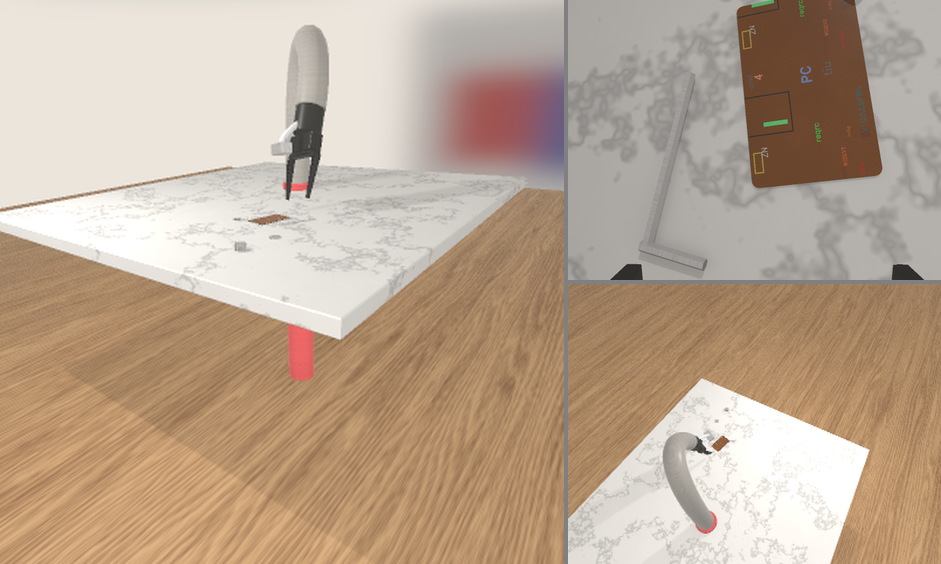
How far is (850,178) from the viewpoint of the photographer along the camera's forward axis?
126mm

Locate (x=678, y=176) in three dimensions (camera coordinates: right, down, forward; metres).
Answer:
(-0.035, 0.017, 0.145)

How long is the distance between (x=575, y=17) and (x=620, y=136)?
0.074 metres

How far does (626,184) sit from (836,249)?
3.91 inches

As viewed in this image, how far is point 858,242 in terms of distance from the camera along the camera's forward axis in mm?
123

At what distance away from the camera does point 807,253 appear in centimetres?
12.7

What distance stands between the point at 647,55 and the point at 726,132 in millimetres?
59

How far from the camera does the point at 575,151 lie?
0.160 metres

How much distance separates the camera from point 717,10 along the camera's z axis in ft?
0.503

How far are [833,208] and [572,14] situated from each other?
169 mm

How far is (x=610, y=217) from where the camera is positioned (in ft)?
0.490

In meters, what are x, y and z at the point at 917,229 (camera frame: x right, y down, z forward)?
(0.063, 0.034, 0.119)

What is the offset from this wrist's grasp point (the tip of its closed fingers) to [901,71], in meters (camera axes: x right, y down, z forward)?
(0.058, -0.069, 0.036)

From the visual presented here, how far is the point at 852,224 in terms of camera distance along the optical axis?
124 millimetres

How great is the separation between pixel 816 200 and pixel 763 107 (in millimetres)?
46

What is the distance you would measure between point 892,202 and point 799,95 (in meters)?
0.058

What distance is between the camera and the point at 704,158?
14.3 centimetres

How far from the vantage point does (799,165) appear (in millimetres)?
132

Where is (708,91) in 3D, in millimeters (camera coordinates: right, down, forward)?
(-22, -23, 148)
